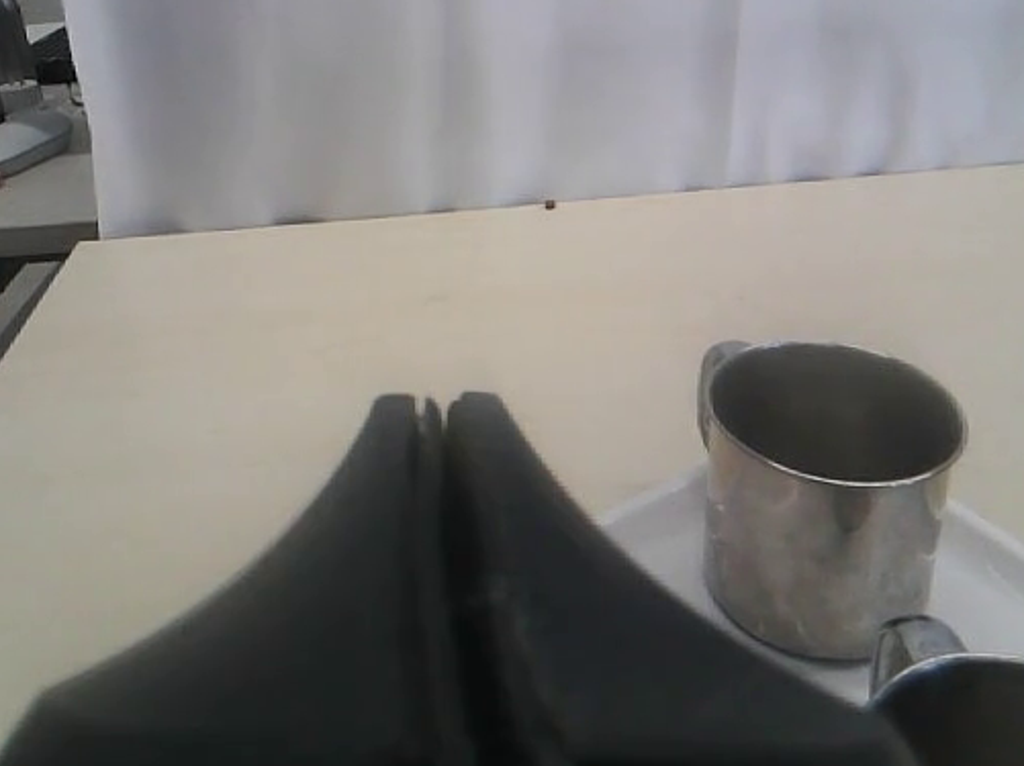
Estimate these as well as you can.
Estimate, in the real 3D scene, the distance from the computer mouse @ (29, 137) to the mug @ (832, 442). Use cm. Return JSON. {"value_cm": 81.2}
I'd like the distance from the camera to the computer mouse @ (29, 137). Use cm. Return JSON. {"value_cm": 95.8}
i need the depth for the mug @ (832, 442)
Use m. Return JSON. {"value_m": 0.379}
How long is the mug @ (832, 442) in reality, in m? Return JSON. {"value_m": 0.109}
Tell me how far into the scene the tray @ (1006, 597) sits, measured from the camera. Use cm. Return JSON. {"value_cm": 37.2}
